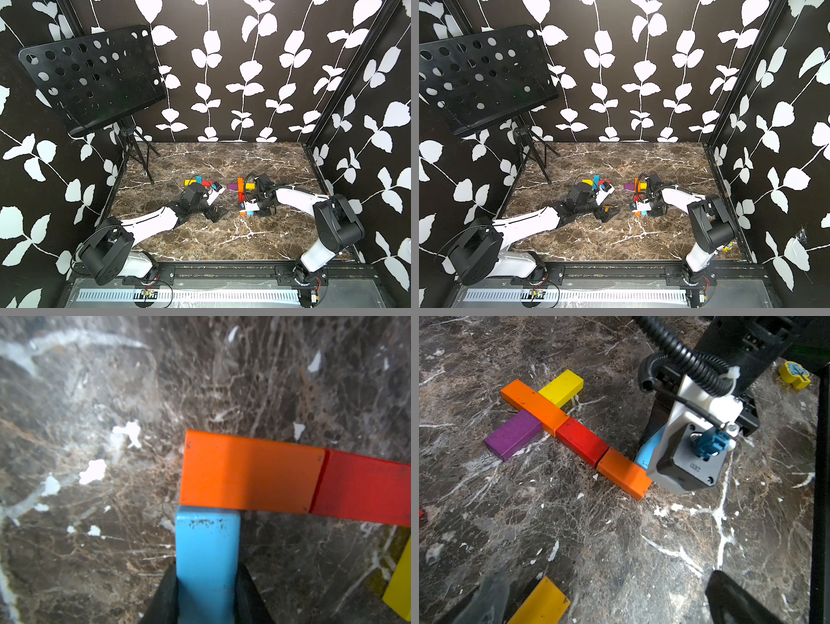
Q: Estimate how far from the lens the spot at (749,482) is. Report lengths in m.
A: Approx. 0.29 m.
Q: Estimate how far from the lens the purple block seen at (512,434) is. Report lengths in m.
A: Approx. 0.22 m.
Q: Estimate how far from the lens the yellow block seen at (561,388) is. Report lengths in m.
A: Approx. 0.26 m.
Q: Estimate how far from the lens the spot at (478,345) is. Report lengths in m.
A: Approx. 0.28 m.
